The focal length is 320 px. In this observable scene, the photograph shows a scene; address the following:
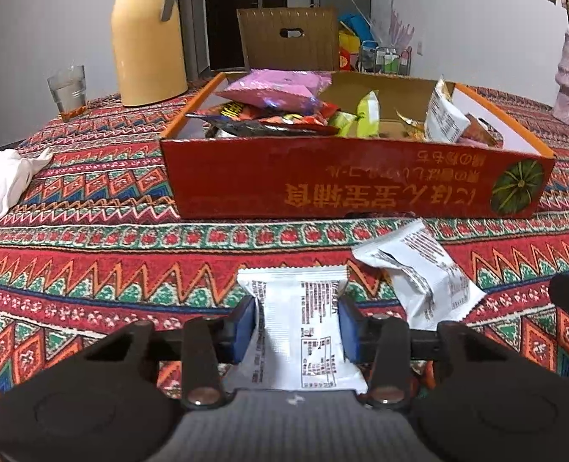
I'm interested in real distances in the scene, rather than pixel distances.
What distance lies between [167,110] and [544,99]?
110.8cm

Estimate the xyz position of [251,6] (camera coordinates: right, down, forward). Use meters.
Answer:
(-0.510, -3.229, 3.703)

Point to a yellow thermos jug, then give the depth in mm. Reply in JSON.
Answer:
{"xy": [146, 36], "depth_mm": 443}

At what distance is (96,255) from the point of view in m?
0.215

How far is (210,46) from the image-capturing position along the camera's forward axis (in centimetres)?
405.5

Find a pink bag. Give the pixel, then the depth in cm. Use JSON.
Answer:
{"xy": [276, 87], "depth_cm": 20.9}

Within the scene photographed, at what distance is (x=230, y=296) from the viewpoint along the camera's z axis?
18.7 cm

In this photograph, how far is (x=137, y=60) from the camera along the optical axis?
467 millimetres

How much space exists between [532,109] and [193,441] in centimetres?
87.9

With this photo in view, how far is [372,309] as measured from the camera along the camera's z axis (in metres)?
0.176

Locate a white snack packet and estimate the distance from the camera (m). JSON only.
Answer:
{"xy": [302, 316], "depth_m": 0.143}

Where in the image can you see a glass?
(67, 89)

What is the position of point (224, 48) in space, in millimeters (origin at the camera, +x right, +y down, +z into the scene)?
(-911, -2705, 4089)

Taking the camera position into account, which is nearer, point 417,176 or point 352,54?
point 417,176

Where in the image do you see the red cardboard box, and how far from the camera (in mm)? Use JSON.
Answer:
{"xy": [344, 184], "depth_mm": 218}

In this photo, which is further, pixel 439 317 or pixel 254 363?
pixel 439 317

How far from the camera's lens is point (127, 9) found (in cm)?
40.6

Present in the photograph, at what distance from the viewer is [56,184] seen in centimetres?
30.7

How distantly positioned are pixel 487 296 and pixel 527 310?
33 mm

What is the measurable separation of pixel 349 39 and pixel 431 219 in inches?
102.54

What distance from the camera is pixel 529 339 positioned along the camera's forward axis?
14.5 centimetres
